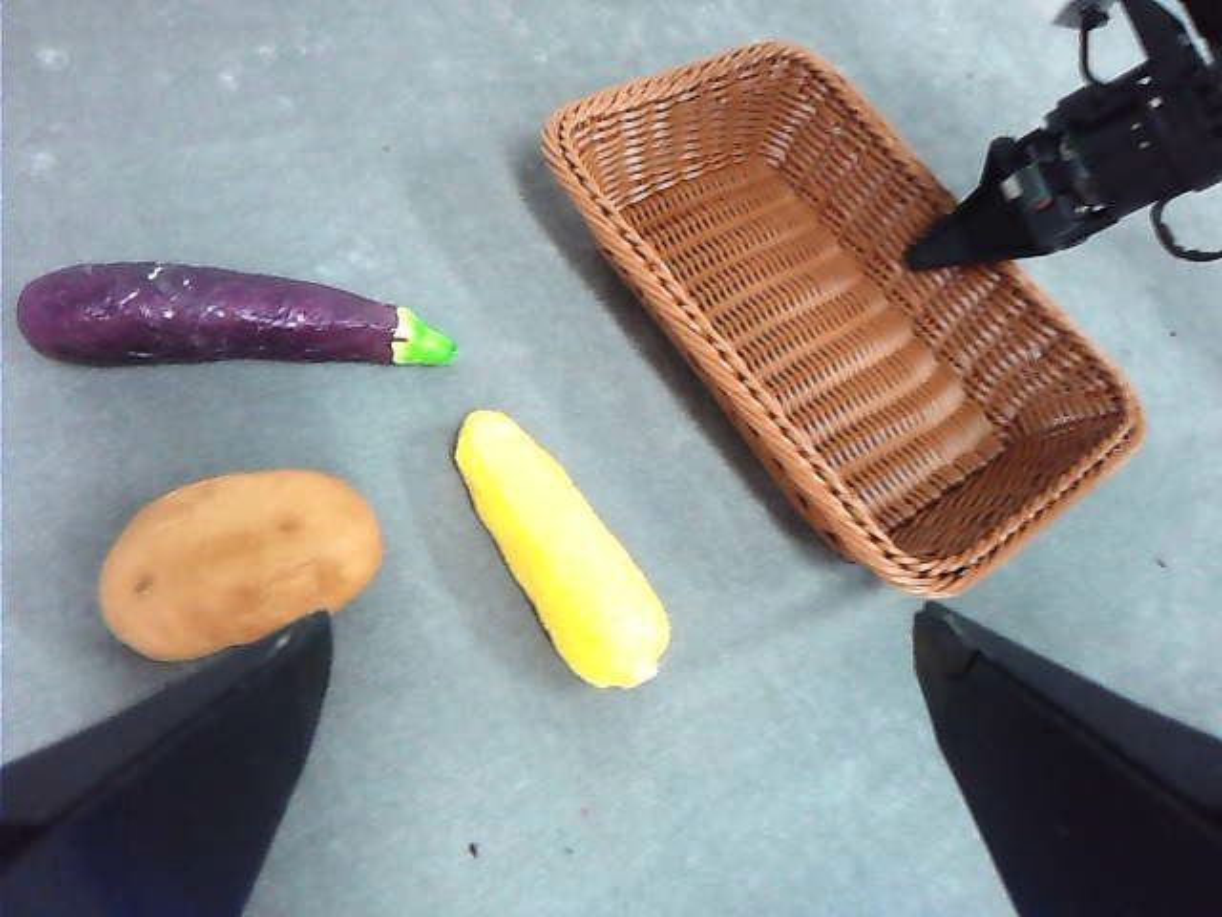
Any idea how wide the eggplant at (x=134, y=310) is (millimeters)?
It's about 36 millimetres across.
Length of the basket at (x=930, y=411) (longest side) (millimeters)?
around 296 millimetres
Depth-wise, which is further back, the eggplant at (x=134, y=310) or the basket at (x=930, y=411)?
That's the basket.
